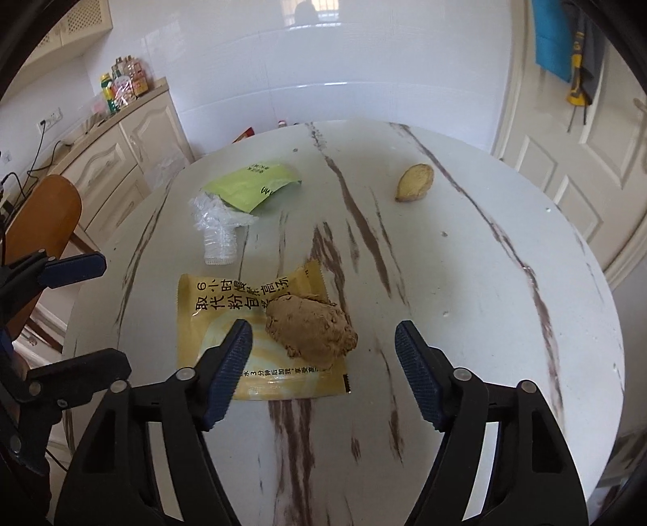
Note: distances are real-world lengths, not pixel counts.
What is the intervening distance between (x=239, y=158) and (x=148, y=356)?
0.804 ft

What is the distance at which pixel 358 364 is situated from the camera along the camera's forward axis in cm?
12.2

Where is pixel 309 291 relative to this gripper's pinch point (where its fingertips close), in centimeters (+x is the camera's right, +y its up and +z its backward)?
(-0.8, 1.9, -1.5)

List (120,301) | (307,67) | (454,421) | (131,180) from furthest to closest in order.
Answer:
(307,67) > (131,180) > (120,301) > (454,421)

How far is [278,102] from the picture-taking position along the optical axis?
3.106 feet

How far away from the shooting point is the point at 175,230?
0.690ft

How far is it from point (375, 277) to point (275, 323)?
6.8 cm

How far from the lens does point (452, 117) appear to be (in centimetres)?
93.3

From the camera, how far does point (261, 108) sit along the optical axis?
965mm

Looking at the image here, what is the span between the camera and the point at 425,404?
2.87 inches

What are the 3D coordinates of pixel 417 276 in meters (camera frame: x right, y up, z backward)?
(0.061, -0.009, -0.152)

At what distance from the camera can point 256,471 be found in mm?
89

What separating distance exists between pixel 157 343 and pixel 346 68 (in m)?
1.113

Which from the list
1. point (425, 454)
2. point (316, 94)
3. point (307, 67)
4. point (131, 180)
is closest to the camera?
point (425, 454)

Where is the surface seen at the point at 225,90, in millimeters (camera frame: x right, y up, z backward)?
(-438, 777, -881)

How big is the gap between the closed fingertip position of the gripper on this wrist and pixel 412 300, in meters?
0.056

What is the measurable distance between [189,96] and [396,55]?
3.135 feet

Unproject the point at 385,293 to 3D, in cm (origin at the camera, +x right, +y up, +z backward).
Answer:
(3.8, -1.9, -14.7)

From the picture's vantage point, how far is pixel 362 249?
170mm

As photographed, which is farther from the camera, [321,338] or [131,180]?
[131,180]

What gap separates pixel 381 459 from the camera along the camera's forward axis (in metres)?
0.089

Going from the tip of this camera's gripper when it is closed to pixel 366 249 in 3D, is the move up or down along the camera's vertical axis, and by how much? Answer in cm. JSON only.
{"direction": "up", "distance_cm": 4.5}

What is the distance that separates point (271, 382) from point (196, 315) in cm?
6.0

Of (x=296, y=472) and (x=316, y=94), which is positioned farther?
(x=316, y=94)

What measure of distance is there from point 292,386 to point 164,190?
285 mm

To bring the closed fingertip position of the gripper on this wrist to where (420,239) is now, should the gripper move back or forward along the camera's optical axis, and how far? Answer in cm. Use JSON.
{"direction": "forward", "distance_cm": 4.1}
